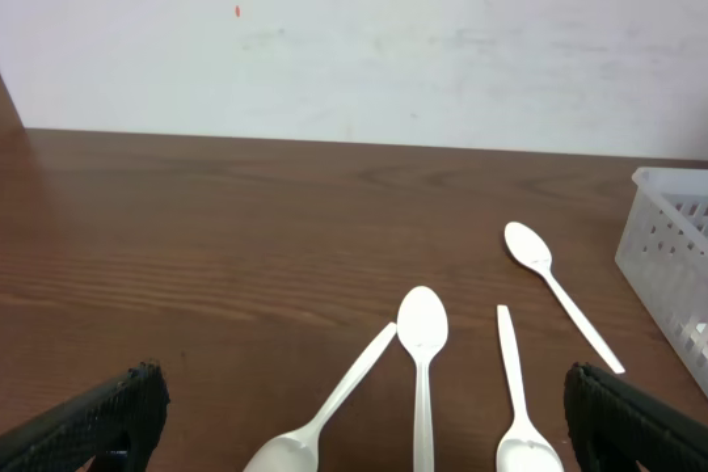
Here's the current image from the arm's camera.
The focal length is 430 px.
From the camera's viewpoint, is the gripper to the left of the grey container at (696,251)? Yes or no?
Yes

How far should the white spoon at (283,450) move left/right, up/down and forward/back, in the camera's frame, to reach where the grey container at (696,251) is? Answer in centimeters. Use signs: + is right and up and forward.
[+26.5, +11.0, +4.2]

